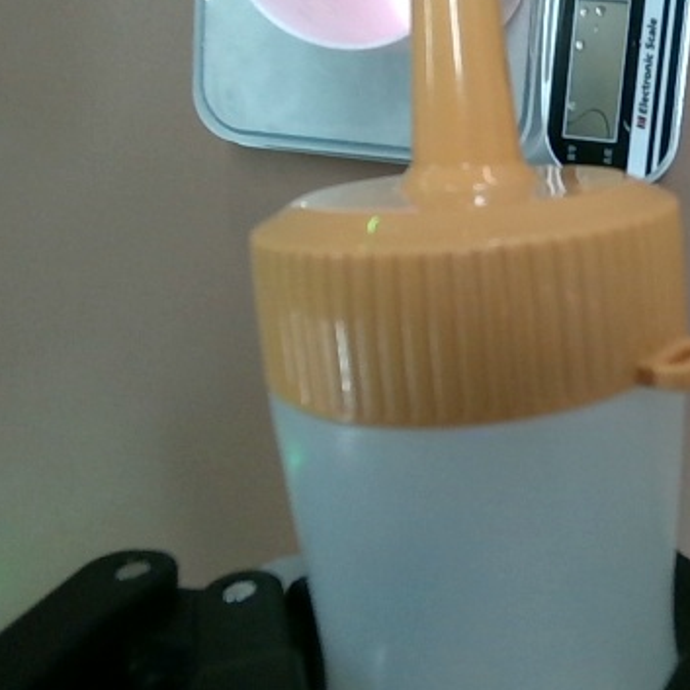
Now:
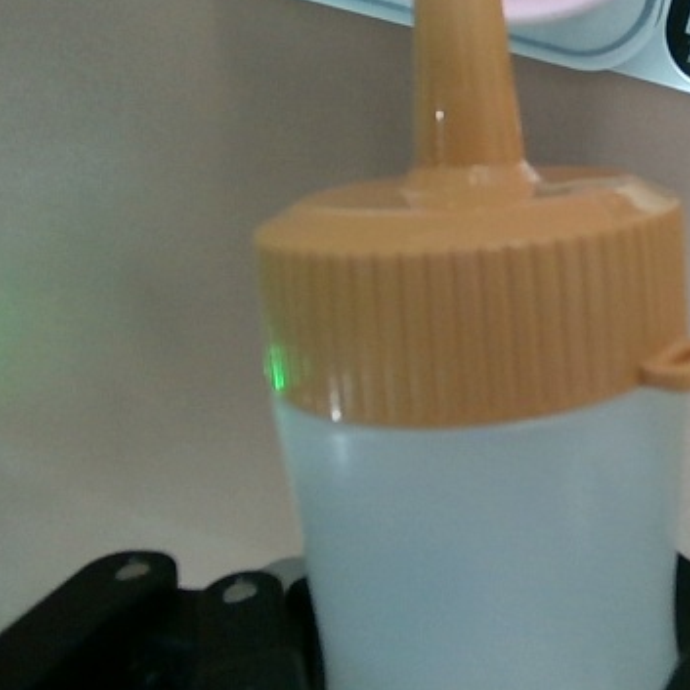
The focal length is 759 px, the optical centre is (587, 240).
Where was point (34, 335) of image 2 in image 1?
[45, 524]
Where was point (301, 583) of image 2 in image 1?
on the gripper
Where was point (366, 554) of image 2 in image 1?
moved
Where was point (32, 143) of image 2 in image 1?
[76, 326]
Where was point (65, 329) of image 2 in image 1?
[74, 512]
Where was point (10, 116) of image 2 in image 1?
[63, 304]
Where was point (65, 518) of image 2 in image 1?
out of view
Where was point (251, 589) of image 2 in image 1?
on the gripper
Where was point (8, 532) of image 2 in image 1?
out of view
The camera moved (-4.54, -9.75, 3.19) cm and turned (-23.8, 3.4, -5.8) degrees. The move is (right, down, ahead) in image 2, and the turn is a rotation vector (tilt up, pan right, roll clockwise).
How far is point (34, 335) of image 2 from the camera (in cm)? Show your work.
Same point in image 1: (45, 524)
Lens distortion: too large to triangulate
Depth by eye ≈ 37.7 cm
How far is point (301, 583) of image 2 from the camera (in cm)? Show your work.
Same point in image 1: it moves with the camera, so can't triangulate
Depth by eye ≈ 11.3 cm
